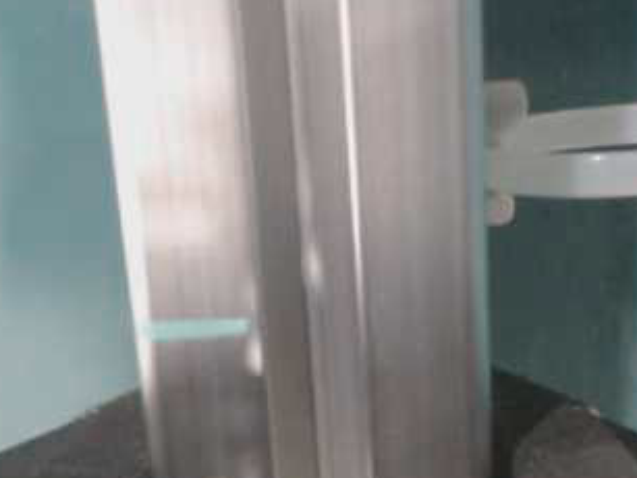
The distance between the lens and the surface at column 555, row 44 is 17.0 cm.
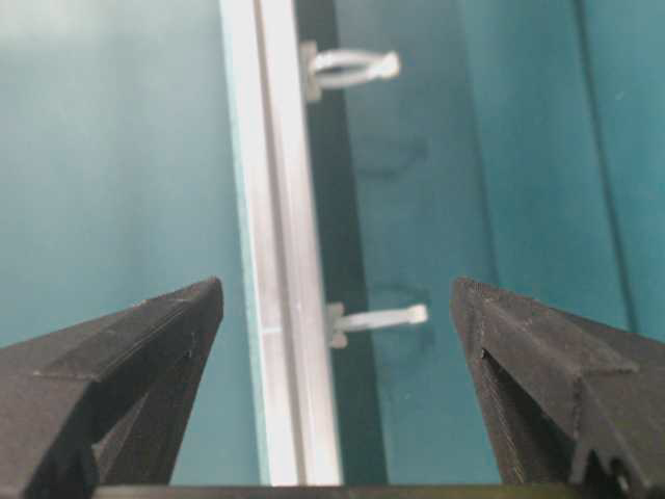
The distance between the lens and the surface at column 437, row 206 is 35.8 cm.
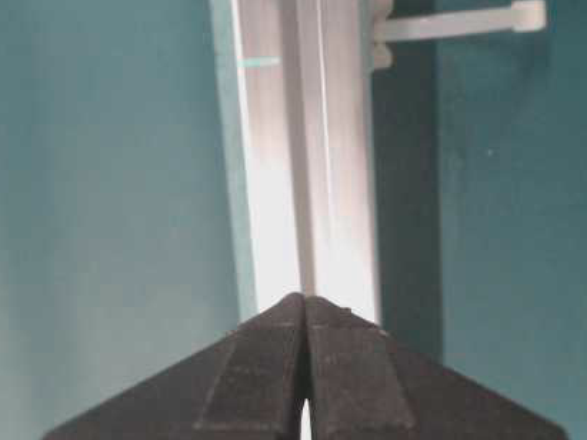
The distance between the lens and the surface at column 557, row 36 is 26.0 cm.
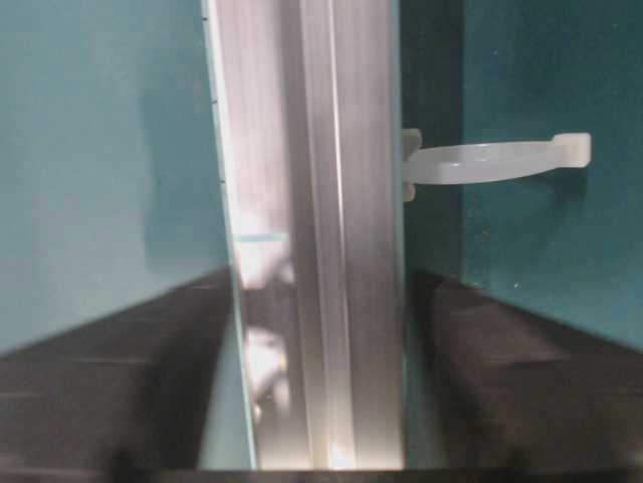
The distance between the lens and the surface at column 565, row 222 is 17.3 cm.
